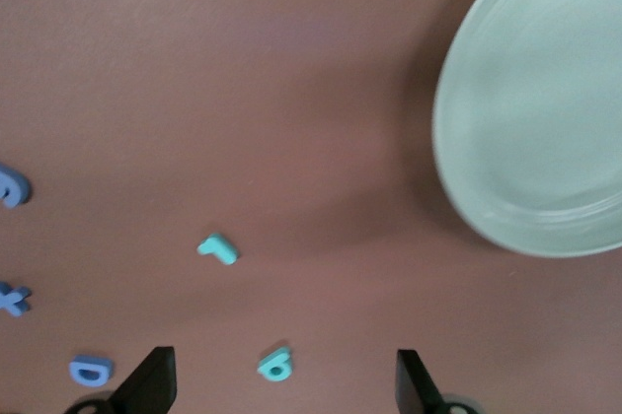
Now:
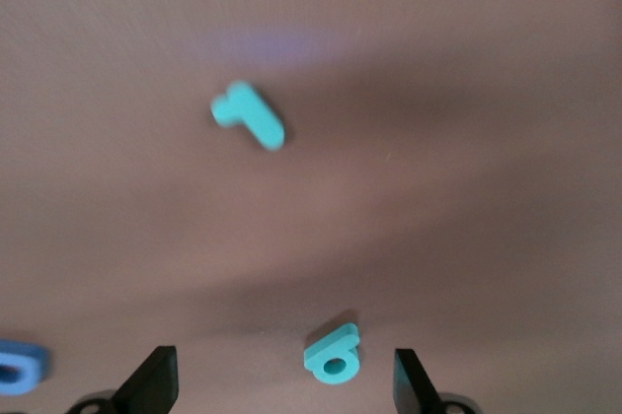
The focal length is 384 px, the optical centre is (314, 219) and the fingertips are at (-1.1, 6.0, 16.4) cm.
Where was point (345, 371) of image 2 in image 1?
[282, 374]
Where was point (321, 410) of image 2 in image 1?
[271, 396]
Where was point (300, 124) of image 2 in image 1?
[245, 249]
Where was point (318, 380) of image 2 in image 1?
[266, 379]
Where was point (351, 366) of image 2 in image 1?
[286, 371]
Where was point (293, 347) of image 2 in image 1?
[252, 359]
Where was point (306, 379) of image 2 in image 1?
[260, 378]
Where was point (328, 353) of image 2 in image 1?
[272, 363]
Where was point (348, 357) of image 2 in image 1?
[283, 366]
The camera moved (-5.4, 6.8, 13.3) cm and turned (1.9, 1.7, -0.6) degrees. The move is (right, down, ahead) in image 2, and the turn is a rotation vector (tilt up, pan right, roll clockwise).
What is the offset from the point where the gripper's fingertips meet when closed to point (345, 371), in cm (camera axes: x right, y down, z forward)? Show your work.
Match in image 1: (282, 374)
Lens distortion: small
Without the rotation = (282, 374) rotated by (-1.9, -1.7, 0.6) degrees = (268, 389)
Shift in x = 268 − 345 = -77 px
Pixels from centre = 268 − 314 = -46 px
Depth = (focal length × move right − pixels from centre × move ahead) / shift = (384 × (-5.4) − (-46) × 13.3) / (-77) = (-2073.6 − (-611.8)) / (-77) = -1461.8 / (-77) = 19.0 cm
Right of the camera = (x − centre x) × depth / focal length = (345 − 314) × 19.0 / 384 = 1.5 cm
Down from the camera = (y − centre y) × depth / focal length = (371 − 219) × 19.0 / 384 = 7.5 cm
Offset = (right, down, depth) − fingertips = (1.5, 7.5, 19.0) − (-1.1, 6.0, 16.4) = (2.6, 1.5, 2.6) cm
Would closing now pinch that exact spot? no
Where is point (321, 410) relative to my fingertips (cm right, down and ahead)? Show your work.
Match in image 1: (271, 396)
Lens distortion: small
Without the rotation = (271, 396) rotated by (-1.9, -1.7, 0.6) degrees = (257, 412)
Shift in x = 257 − 321 = -64 px
Pixels from centre = 257 − 314 = -57 px
Depth = (focal length × move right − pixels from centre × move ahead) / shift = (384 × (-5.4) − (-57) × 13.3) / (-64) = (-2073.6 − (-758.1)) / (-64) = -1315.5 / (-64) = 20.6 cm
Right of the camera = (x − centre x) × depth / focal length = (321 − 314) × 20.6 / 384 = 0.4 cm
Down from the camera = (y − centre y) × depth / focal length = (410 − 219) × 20.6 / 384 = 10.2 cm
Offset = (right, down, depth) − fingertips = (0.4, 10.2, 20.6) − (-1.1, 6.0, 16.4) = (1.5, 4.2, 4.2) cm
Would closing now pinch that exact spot? no
